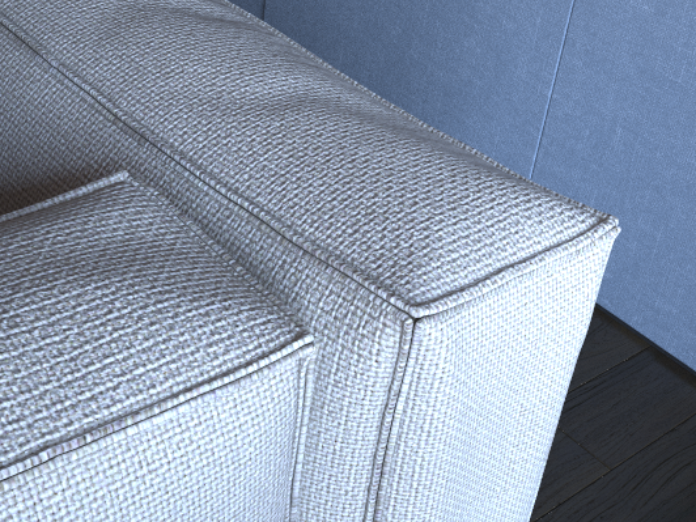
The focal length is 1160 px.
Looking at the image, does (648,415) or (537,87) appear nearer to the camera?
(648,415)

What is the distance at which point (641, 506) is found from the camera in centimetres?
164

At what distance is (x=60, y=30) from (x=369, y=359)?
1.71 feet

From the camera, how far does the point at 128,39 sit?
1160 mm

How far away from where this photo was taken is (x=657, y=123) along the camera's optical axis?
1792mm

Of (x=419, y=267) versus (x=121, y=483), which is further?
(x=419, y=267)

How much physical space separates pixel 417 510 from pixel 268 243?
0.84 feet

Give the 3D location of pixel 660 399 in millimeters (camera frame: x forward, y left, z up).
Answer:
(1835, -499, -223)

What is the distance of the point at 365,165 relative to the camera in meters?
0.99

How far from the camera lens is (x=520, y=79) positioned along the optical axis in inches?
78.3

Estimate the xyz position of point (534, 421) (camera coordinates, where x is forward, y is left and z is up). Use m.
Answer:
(1.04, -0.17, -0.14)

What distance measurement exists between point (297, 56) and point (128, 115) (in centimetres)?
20

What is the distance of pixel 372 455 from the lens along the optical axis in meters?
0.95

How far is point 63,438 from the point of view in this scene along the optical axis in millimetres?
732

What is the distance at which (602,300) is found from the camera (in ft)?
6.54

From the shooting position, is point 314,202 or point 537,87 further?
point 537,87

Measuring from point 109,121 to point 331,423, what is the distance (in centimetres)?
37

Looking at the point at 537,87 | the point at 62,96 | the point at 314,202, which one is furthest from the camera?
the point at 537,87

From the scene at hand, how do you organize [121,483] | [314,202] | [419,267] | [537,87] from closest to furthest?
1. [121,483]
2. [419,267]
3. [314,202]
4. [537,87]

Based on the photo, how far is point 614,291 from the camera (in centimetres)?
197

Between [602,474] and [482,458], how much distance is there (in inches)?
28.6

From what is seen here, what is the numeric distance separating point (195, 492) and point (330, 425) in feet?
0.53

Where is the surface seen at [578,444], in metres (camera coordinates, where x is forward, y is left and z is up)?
(1.73, -0.35, -0.27)
